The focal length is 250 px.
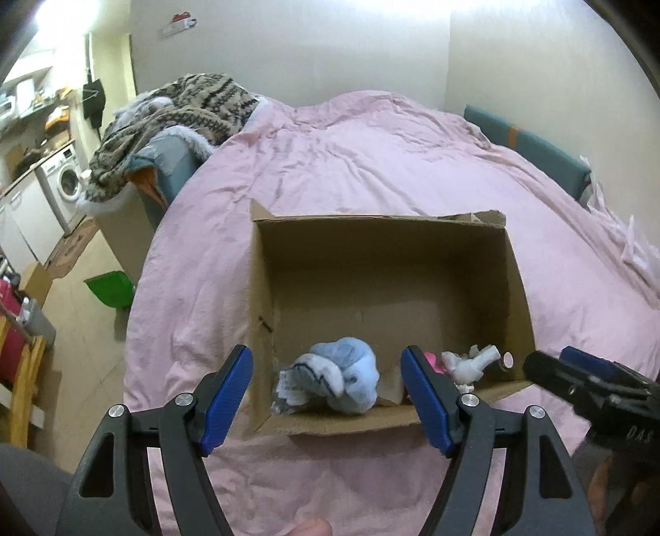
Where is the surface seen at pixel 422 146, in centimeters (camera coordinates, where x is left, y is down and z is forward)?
(-42.2, -59.0, 95.4)

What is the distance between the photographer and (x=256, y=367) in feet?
0.625

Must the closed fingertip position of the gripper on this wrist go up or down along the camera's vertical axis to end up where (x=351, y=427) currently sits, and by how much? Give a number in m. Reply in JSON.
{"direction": "down", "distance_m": 0.079}

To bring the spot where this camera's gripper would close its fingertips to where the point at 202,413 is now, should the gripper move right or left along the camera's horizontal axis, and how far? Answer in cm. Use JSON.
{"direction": "left", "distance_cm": 4.0}

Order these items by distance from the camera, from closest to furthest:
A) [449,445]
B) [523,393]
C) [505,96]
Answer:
1. [449,445]
2. [523,393]
3. [505,96]

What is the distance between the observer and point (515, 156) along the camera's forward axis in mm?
793

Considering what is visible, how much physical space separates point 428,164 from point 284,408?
0.882 metres

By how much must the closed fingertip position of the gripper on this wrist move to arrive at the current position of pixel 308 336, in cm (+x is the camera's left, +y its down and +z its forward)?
(2.1, 3.0, 16.0)

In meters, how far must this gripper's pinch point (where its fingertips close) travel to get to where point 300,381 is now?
0.126

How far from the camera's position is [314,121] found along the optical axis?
1162mm

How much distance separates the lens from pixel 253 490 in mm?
182

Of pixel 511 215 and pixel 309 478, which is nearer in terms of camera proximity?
pixel 309 478

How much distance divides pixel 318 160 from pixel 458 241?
0.633 meters

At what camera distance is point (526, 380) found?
0.195m

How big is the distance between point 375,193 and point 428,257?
33.4cm

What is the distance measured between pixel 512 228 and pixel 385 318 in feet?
1.545

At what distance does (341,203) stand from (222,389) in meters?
0.520

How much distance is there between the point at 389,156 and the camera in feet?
2.673

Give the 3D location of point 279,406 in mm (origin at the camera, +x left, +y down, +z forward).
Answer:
(49, 130, 235)

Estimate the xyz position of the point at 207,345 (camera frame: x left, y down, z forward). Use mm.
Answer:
(155, 85, 297)

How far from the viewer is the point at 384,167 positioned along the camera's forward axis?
2.369 feet

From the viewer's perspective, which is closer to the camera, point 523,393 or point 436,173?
point 523,393

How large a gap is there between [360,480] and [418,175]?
0.758m

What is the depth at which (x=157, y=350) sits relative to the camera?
0.281m

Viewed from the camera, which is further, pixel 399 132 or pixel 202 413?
pixel 399 132

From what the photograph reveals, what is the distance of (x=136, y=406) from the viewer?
239 millimetres

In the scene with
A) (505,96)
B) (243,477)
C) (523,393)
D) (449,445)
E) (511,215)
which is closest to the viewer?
(449,445)
